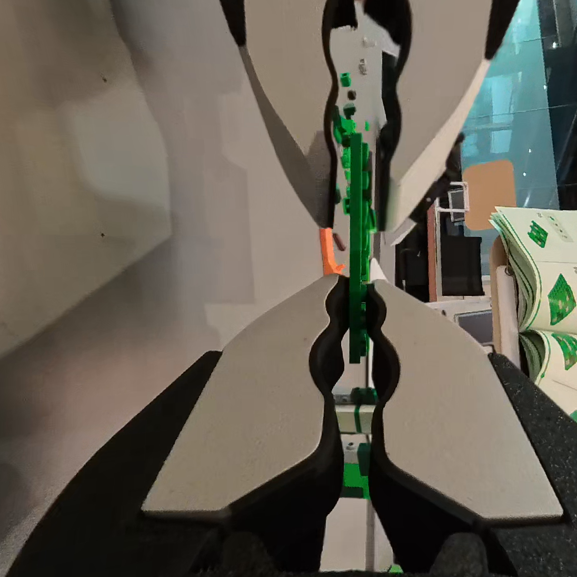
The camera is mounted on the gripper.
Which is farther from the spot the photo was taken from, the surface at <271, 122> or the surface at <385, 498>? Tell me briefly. The surface at <271, 122> is farther.
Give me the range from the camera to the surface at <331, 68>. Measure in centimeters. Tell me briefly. Roughly 12.2 cm.
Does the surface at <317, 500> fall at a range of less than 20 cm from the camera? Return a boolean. True
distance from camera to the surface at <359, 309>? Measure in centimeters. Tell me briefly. Around 12.0 cm.
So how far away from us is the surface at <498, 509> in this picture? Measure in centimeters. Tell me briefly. Approximately 5.7 cm.
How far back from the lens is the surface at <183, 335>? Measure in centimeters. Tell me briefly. It's roughly 17.0 cm from the lens.
